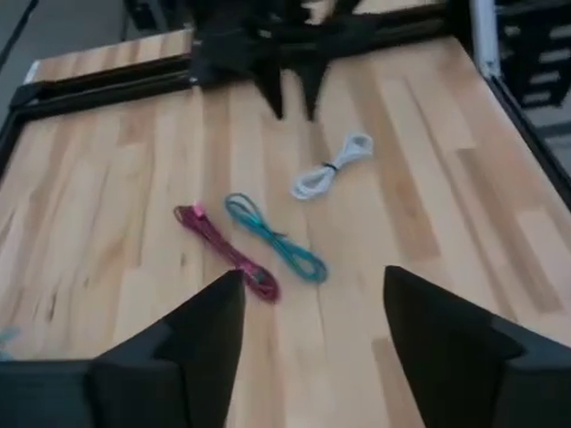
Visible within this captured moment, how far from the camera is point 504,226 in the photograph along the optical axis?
0.414 metres

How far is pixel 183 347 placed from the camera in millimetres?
62

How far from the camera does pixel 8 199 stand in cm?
54.6

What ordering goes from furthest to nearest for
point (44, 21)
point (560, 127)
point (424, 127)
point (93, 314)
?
point (44, 21), point (560, 127), point (424, 127), point (93, 314)

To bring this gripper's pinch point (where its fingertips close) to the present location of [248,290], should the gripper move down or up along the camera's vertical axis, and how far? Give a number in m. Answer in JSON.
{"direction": "down", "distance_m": 0.063}

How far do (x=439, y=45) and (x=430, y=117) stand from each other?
0.531ft

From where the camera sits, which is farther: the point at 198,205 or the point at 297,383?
the point at 198,205

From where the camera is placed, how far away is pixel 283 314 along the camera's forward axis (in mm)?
394

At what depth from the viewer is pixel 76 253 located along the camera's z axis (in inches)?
18.65

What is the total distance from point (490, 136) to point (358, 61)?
0.773ft

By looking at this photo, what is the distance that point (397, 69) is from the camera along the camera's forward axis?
22.96 inches

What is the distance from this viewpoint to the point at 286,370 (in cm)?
36.5

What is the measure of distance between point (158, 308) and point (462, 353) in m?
0.396

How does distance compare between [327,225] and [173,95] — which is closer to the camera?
[327,225]

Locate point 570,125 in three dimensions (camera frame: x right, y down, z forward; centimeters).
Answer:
(118.2, -36.8, 161.1)

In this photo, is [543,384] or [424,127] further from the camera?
[424,127]

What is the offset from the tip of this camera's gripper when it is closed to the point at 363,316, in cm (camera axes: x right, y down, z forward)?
(6.9, 8.2, 27.3)

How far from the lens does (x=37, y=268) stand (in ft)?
1.542

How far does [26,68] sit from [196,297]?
3.008 metres

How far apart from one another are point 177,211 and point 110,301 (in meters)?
0.130

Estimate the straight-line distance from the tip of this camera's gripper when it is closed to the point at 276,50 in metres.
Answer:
0.326

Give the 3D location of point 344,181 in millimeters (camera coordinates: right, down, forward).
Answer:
(72, -40, 478)

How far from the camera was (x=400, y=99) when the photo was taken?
545 mm

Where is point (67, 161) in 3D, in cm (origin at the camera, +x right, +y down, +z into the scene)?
(-33.2, -8.0, 57.6)

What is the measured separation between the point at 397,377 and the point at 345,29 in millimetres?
312

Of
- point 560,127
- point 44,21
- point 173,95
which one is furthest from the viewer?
point 44,21

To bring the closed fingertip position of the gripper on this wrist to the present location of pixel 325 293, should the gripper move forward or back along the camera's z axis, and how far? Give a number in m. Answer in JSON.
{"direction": "forward", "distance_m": 0.291}
